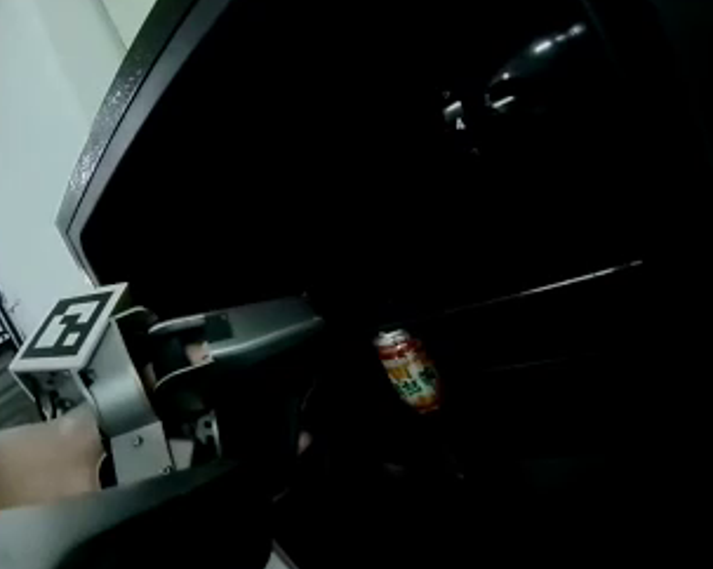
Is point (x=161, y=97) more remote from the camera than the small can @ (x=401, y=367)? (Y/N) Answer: N
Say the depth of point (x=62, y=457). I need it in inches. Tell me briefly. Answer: Point (x=62, y=457) appears at a camera distance of 5.0 in.
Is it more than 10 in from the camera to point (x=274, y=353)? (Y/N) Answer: N
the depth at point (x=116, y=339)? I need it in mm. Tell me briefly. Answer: The distance from the camera to point (x=116, y=339) is 149 mm.
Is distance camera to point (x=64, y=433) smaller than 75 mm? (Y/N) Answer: N
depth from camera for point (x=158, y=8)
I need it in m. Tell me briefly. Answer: The camera is separated from point (x=158, y=8) by 0.100 m.
